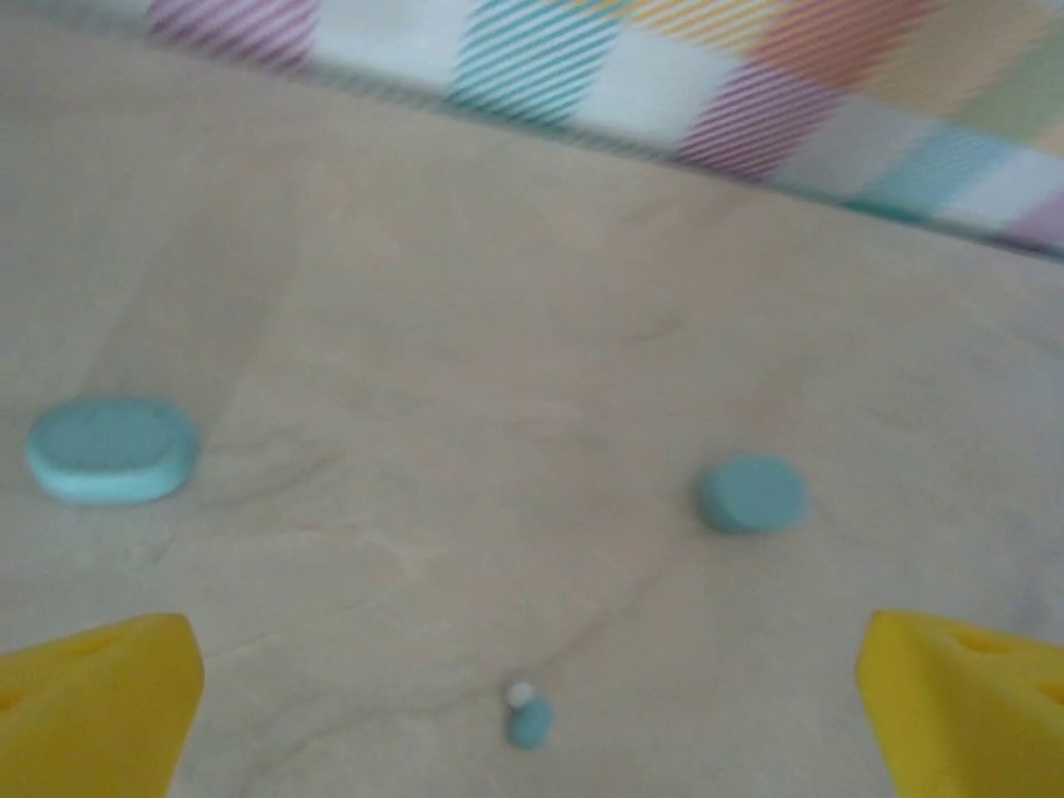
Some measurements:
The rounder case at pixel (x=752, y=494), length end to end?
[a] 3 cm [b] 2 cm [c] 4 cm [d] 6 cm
d
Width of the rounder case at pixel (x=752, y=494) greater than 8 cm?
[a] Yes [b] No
b
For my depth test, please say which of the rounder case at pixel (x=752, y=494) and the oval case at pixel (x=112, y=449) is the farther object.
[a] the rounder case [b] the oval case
a
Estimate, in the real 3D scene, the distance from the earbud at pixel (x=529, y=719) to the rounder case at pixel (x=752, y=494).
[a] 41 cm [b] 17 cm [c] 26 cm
b
